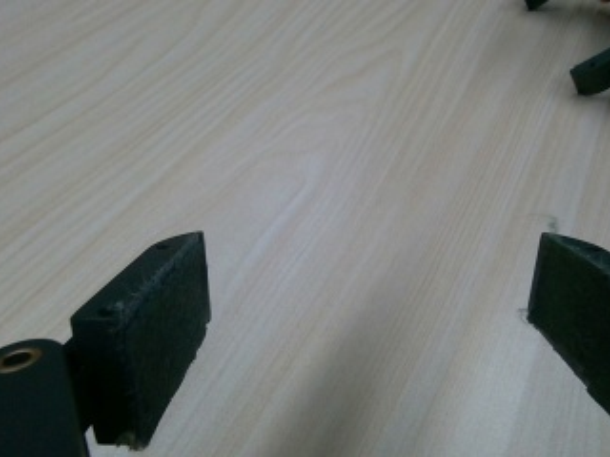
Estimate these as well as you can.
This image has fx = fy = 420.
The camera sees the point at (x=466, y=387) at a depth of 15 cm.
The point at (x=599, y=107) sits 24 cm from the camera.
Looking through the camera, the point at (x=408, y=267) is about 18 cm away.
